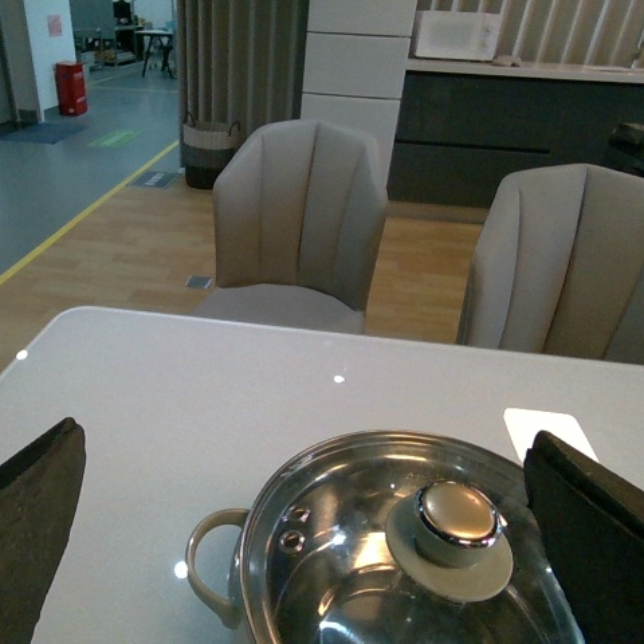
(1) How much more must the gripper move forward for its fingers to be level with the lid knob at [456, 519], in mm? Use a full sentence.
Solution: Ignoring sideways offset, the lid knob at [456, 519] is ahead of the fingertips along the tool axis by 115 mm.
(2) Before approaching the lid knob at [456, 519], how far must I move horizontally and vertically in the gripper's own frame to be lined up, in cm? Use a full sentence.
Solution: The sideways and vertical offset from the gripper's axis to the lid knob at [456, 519] is 9.8 cm to the right and 15.7 cm down.
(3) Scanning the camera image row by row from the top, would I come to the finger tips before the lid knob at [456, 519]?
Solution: Yes.
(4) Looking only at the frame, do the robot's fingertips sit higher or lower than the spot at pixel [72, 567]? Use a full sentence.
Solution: In the frame, the robot's fingertips appear higher than the spot at pixel [72, 567].
